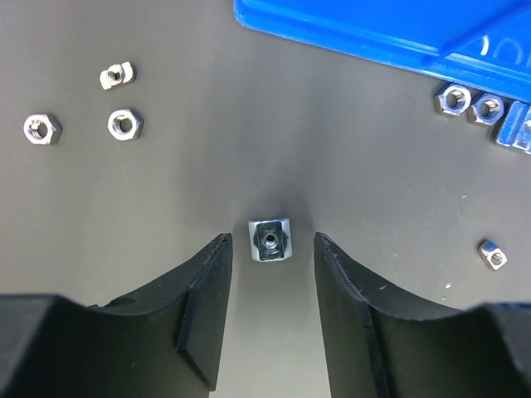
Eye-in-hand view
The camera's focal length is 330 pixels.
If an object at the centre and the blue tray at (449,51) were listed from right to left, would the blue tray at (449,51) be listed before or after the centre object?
before

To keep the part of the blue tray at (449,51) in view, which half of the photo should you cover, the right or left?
left

